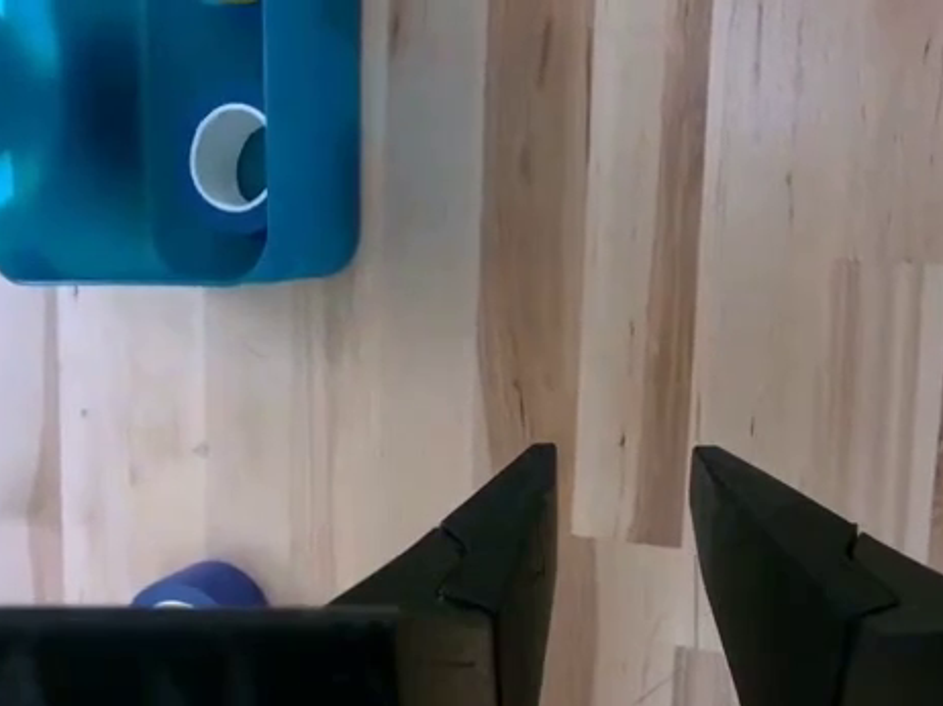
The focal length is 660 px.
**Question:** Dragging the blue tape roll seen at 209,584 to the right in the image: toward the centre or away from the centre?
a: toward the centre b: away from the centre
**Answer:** a: toward the centre

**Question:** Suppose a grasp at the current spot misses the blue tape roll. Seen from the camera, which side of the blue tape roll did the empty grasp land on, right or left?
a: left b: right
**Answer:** b: right

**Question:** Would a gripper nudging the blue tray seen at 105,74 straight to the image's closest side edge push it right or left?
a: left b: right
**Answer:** a: left

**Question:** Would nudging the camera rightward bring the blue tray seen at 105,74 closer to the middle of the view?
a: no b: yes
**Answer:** a: no

